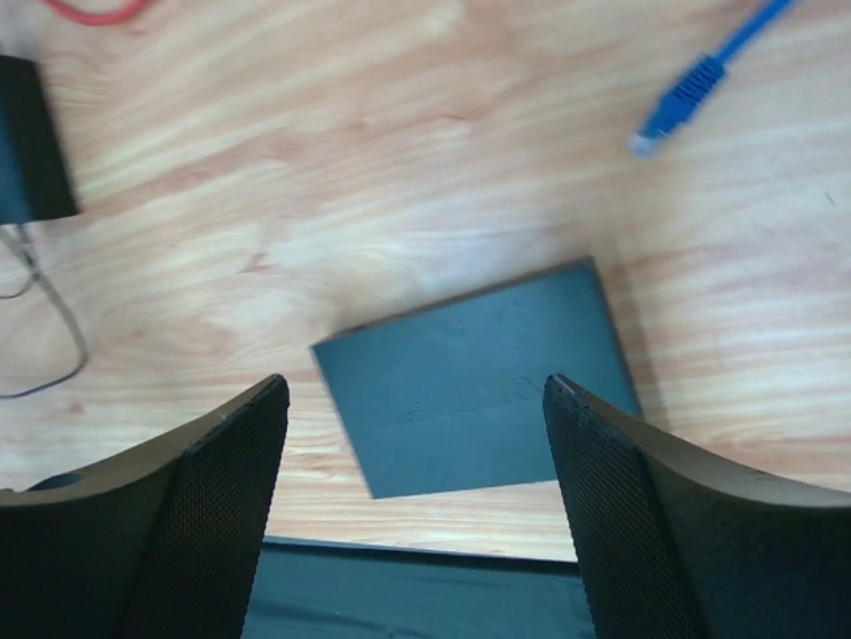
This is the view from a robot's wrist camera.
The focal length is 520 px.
Question: State whether the small black wall adapter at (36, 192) appears left or right of the gripper.
A) right
B) left
Answer: B)

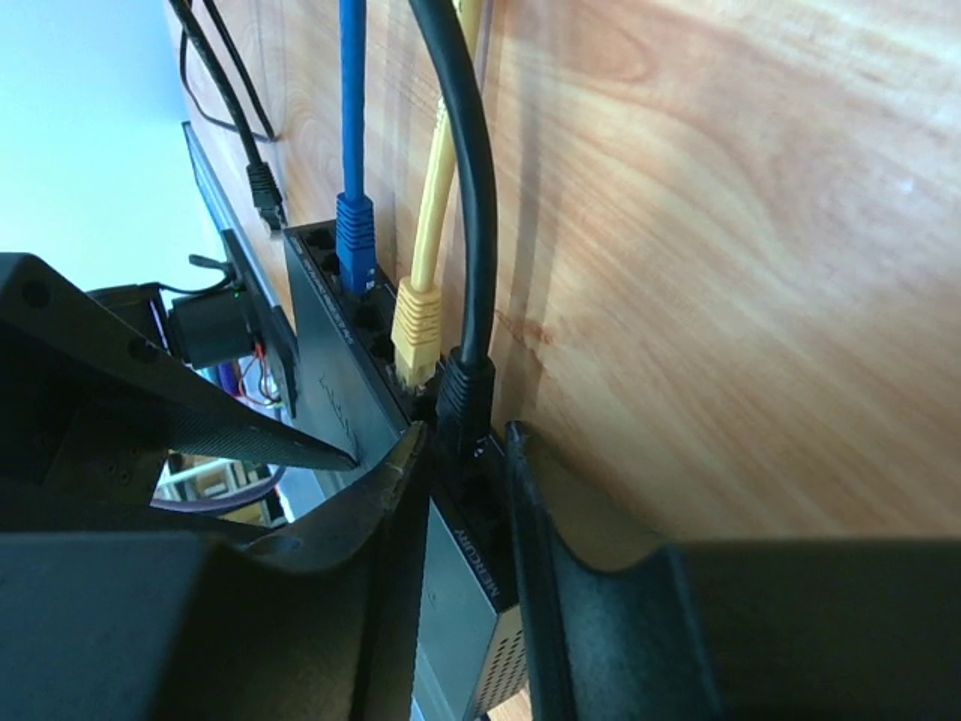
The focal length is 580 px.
Question: State whether the yellow plug at (415, 334) appears left or right of the gripper.
A) right
B) left
Answer: B)

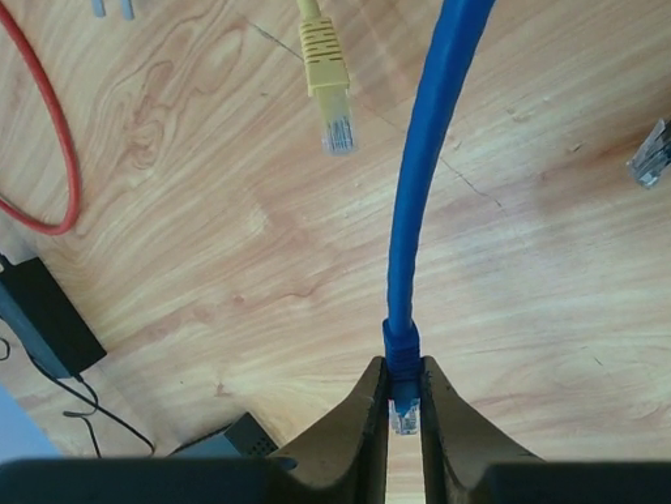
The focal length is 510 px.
Question: State whether the small black wall adapter appears left or right of the gripper.
A) left
B) right
Answer: A)

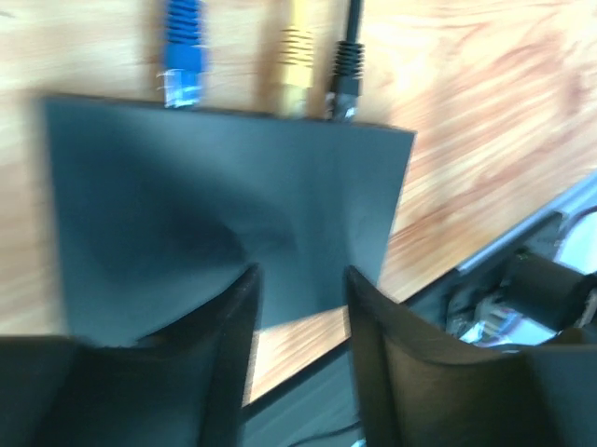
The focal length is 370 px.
Question: State whether the blue plug at (185, 64) appears left or right of the gripper.
A) left
B) right
Answer: A)

